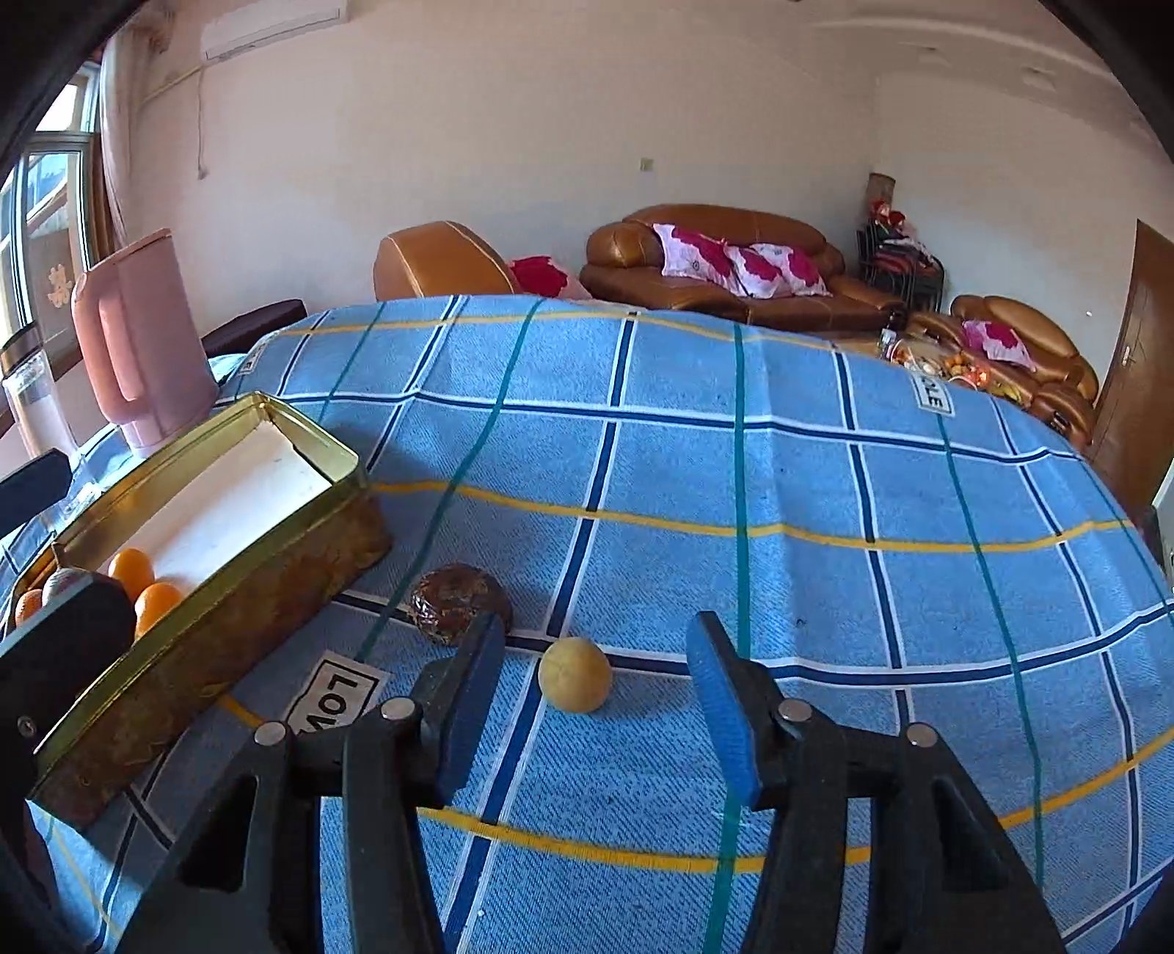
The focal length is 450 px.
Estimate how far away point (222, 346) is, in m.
1.326
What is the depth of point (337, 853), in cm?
10.1
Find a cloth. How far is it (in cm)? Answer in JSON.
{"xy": [637, 472], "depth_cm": 25.1}
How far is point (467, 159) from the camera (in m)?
1.773
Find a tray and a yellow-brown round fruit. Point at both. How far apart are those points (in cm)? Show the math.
Tray: at (283, 577), depth ≈ 16.2 cm
Yellow-brown round fruit: at (572, 671), depth ≈ 14.5 cm
Gap across the image ≈ 13.1 cm
Depth gap = 16.2 − 14.5 = 1.7 cm
Distance = √(gap across the image² + depth gap²) = √(13.1² + 1.7²) = 13.2 cm
